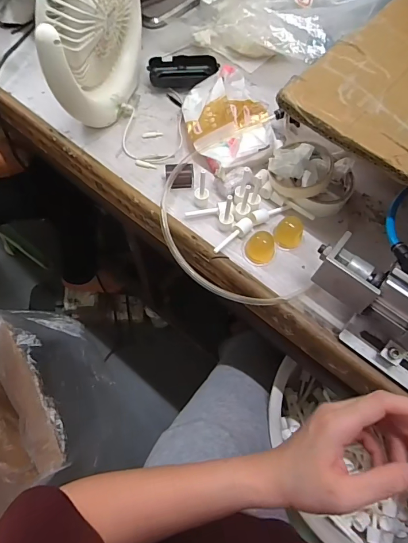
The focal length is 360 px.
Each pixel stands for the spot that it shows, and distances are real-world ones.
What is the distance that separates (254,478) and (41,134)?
1.759 feet

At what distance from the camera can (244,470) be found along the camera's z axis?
290mm

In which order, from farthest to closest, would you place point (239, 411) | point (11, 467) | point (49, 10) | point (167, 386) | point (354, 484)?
point (167, 386), point (11, 467), point (239, 411), point (49, 10), point (354, 484)

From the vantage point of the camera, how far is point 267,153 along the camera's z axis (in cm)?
50.5

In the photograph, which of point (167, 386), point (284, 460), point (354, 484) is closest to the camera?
point (354, 484)

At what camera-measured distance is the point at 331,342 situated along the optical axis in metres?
0.416

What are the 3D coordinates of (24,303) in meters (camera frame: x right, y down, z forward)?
(-0.581, 0.103, 1.181)

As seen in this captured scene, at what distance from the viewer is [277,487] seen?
27.5 cm

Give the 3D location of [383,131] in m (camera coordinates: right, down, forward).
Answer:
(0.184, -0.144, 0.373)

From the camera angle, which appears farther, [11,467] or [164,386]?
[164,386]

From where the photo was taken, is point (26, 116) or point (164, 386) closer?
point (26, 116)

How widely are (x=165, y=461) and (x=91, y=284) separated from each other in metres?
0.689

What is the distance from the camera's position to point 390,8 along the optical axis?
1.475 ft

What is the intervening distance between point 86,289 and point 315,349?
0.819m

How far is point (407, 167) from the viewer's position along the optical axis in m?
0.351

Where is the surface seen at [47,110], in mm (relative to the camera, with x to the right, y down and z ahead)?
(-246, -253, 571)

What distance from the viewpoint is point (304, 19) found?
1.786ft

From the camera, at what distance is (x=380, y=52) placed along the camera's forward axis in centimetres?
42.1

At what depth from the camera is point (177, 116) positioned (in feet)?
1.849

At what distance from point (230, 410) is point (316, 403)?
7.50 inches

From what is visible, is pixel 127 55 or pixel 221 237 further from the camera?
pixel 127 55

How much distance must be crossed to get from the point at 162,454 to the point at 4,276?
942mm

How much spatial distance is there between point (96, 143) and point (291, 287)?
353 mm
